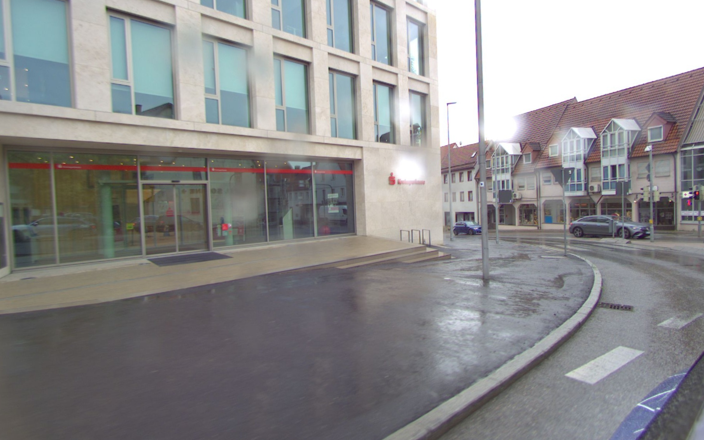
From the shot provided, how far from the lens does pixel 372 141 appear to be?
1816 cm

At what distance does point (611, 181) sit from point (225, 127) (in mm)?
36288

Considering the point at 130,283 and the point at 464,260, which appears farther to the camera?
the point at 464,260

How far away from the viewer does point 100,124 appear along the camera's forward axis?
1061 cm

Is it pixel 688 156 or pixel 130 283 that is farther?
pixel 688 156

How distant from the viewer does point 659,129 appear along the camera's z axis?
33057 mm

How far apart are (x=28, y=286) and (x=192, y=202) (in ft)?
111

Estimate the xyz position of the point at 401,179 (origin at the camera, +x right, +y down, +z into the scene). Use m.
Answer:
(2.48, -1.99, 19.62)

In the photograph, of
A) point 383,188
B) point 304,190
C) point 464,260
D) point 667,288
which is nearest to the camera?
point 667,288

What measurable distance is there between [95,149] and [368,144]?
10813mm

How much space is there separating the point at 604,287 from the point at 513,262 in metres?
3.76

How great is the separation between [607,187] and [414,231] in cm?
2603

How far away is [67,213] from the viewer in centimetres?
1130

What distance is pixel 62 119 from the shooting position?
1000cm

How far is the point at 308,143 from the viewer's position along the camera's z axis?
1571 cm

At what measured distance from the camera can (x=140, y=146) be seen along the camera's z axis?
11874 millimetres

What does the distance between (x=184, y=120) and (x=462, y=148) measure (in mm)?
52446

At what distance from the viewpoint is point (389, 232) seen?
19.0 meters

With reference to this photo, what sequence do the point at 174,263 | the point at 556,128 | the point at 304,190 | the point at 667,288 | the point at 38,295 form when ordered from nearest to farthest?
the point at 38,295, the point at 667,288, the point at 174,263, the point at 556,128, the point at 304,190

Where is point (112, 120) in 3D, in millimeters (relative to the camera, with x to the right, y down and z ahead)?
(-6814, -2740, 10751)

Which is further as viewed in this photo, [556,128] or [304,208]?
[304,208]

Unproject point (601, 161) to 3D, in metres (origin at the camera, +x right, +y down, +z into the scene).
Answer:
(23.58, -5.36, 37.25)

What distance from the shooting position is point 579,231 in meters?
27.9
